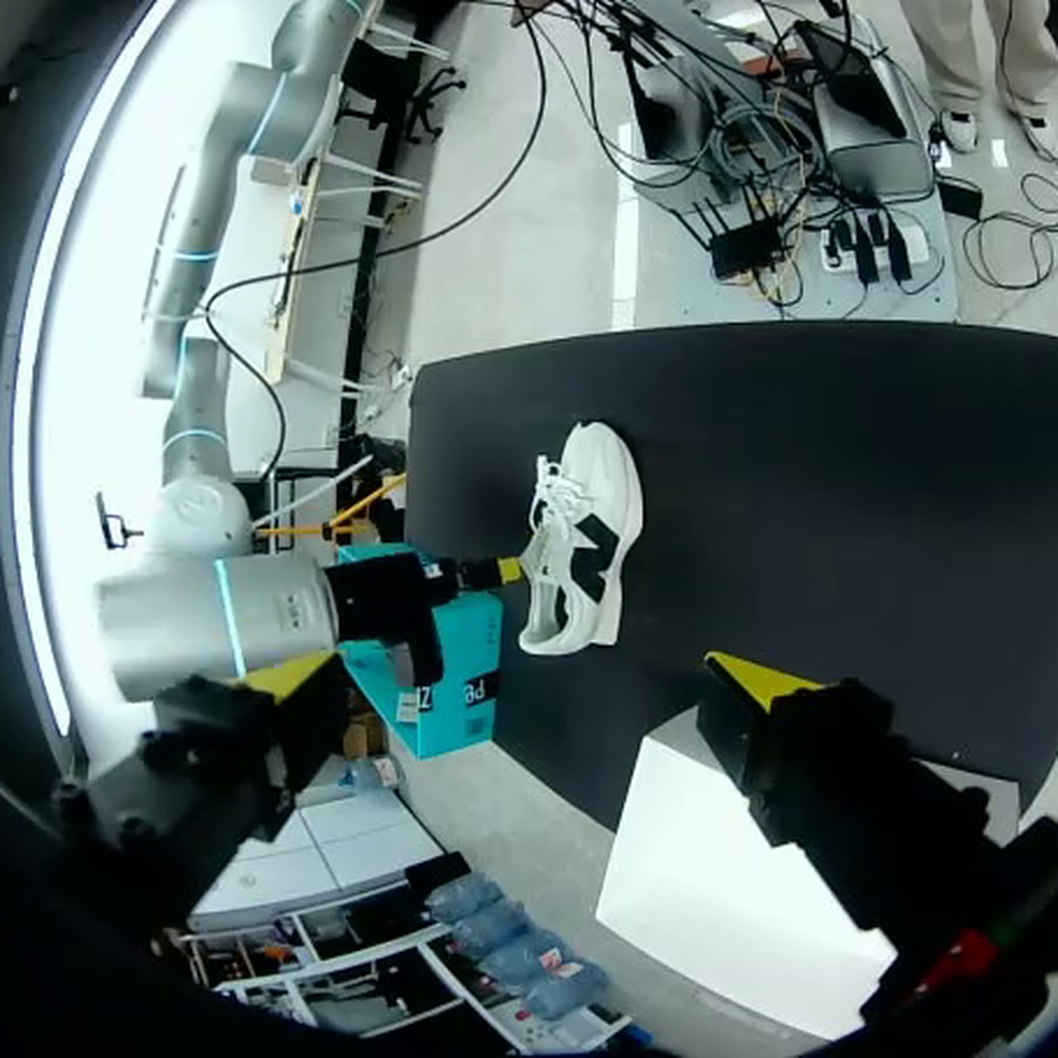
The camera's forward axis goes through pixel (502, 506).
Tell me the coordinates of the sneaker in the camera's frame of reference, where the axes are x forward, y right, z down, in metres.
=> (0.548, 0.071, 0.056)
